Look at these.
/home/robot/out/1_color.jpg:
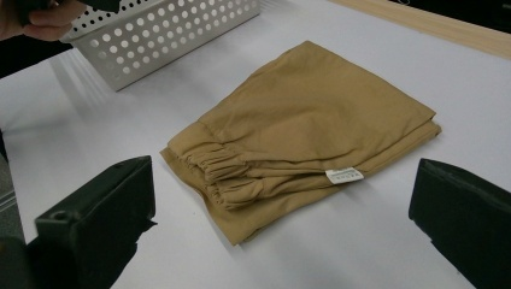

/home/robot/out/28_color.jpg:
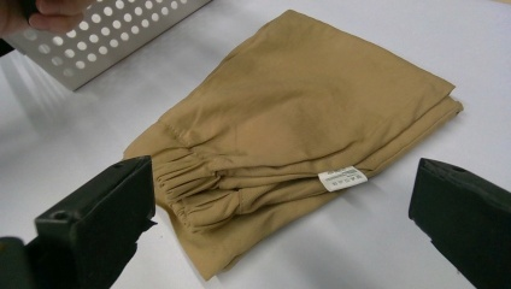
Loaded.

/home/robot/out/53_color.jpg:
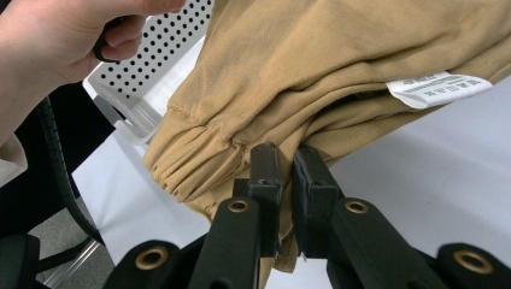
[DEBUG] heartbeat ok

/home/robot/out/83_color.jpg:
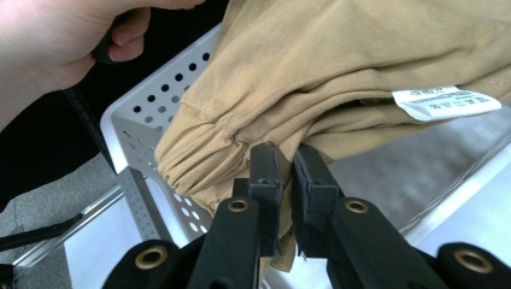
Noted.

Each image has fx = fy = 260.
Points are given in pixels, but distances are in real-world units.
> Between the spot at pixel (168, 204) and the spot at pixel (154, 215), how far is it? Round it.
3 cm.
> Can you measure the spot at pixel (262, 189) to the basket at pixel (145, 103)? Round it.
18 cm.
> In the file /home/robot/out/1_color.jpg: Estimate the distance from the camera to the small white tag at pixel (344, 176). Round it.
21 cm.
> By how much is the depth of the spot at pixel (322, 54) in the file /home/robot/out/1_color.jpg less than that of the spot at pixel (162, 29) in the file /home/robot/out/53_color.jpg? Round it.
10 cm.
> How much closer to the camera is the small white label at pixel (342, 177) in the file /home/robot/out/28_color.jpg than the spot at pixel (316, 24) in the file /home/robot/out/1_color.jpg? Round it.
23 cm.
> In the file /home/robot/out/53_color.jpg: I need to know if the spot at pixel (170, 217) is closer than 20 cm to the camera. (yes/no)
No.
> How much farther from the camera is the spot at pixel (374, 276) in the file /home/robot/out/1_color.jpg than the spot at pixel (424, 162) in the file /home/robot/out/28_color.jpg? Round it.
10 cm.
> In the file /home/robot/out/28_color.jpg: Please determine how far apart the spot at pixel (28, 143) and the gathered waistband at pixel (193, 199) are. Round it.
22 cm.
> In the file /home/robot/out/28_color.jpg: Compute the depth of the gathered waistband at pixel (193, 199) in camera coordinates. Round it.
17 cm.
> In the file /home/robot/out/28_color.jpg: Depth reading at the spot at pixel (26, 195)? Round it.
23 cm.
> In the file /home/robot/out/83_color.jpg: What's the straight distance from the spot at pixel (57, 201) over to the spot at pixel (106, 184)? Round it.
27 cm.
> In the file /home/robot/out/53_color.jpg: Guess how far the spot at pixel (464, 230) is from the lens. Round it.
20 cm.
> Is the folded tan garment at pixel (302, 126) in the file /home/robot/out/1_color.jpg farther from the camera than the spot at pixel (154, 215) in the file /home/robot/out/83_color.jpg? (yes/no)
Yes.
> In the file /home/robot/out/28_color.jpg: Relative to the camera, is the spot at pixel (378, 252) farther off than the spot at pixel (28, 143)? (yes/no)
No.
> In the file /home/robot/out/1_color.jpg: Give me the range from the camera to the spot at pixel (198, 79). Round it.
35 cm.
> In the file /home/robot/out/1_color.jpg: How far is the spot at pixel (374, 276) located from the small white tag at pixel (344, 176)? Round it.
7 cm.
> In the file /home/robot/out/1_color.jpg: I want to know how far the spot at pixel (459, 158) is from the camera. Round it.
23 cm.
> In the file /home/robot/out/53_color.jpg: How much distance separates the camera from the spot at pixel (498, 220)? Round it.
19 cm.
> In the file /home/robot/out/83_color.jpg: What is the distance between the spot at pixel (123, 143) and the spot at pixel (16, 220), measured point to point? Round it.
145 cm.
